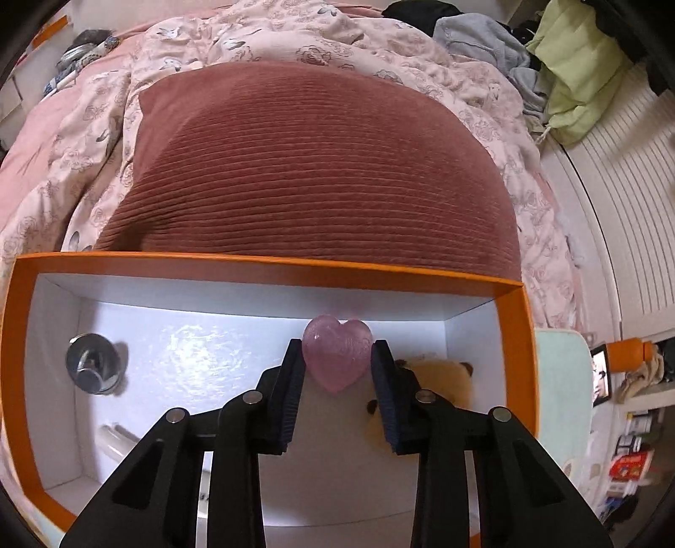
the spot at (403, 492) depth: 10.9 cm
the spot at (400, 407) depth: 7.4 cm
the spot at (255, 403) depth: 7.2 cm
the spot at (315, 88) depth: 10.4 cm
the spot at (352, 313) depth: 12.3 cm
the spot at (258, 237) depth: 10.5 cm
